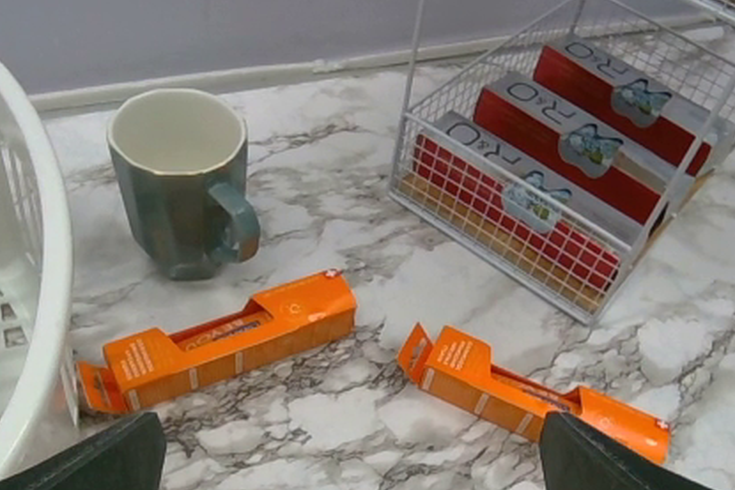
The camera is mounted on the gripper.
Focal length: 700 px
Q1. i want the orange box near column 289, row 319 where the grey-green mug near column 179, row 138 is. how far left/right, up/down and forward/back in camera terms? A rough figure will do.
A1. Left 7 centimetres, up 12 centimetres and forward 0 centimetres

Q2. Robot gripper fingers open to 20 centimetres: is the grey-green mug narrow enough to fit between them?
A2. Yep

